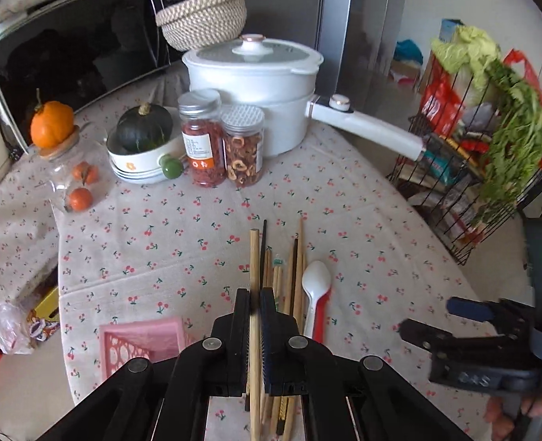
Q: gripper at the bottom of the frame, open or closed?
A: It's closed on a thin wooden stick.
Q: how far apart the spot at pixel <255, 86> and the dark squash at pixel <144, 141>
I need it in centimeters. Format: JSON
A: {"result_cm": 19.0}
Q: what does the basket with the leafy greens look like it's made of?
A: Black metal wire
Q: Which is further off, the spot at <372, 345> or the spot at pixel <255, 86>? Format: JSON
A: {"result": "spot at pixel <255, 86>"}
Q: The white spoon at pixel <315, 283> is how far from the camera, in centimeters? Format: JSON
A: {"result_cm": 28.3}
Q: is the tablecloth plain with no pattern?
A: No, it has a small floral print.
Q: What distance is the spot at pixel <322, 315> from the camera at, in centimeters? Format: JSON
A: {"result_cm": 26.7}
